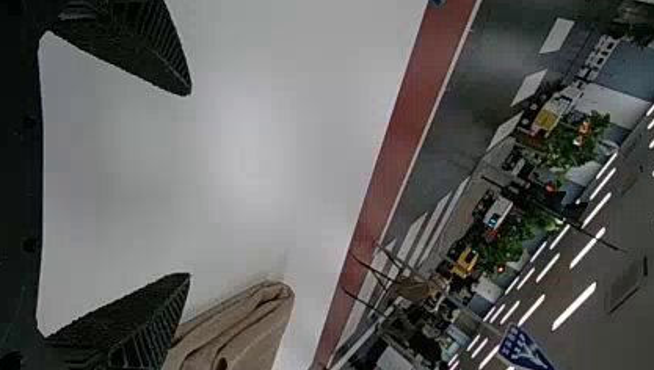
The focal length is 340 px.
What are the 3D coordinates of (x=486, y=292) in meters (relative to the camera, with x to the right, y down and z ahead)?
(4.682, 3.148, 9.888)

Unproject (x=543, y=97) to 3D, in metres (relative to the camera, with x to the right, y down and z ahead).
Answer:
(5.107, -2.058, 7.925)

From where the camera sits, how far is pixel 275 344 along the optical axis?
1.714 ft

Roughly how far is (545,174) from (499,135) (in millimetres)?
2408

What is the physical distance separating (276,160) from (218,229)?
9.9cm

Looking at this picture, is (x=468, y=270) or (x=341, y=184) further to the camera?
(x=468, y=270)

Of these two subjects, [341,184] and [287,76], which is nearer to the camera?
[287,76]

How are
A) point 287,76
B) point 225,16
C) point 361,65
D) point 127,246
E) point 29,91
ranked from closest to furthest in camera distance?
point 29,91 < point 225,16 < point 127,246 < point 287,76 < point 361,65

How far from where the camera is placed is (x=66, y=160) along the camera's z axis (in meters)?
0.219

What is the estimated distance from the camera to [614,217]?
694.5 cm

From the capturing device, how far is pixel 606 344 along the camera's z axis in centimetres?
416.8

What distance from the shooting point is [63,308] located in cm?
27.4

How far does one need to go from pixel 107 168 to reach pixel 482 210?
9251 millimetres

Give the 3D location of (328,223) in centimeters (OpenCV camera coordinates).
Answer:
(0.3, 6.6, 58.8)

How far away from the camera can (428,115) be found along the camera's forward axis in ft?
10.236

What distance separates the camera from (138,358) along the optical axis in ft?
0.426

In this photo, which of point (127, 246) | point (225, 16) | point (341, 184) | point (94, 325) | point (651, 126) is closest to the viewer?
point (94, 325)

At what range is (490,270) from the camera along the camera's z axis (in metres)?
9.788

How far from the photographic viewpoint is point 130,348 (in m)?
0.125

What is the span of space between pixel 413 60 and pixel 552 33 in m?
4.776

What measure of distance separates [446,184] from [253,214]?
5054 millimetres

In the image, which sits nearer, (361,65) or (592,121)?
(361,65)

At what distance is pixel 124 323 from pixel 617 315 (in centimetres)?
592.0
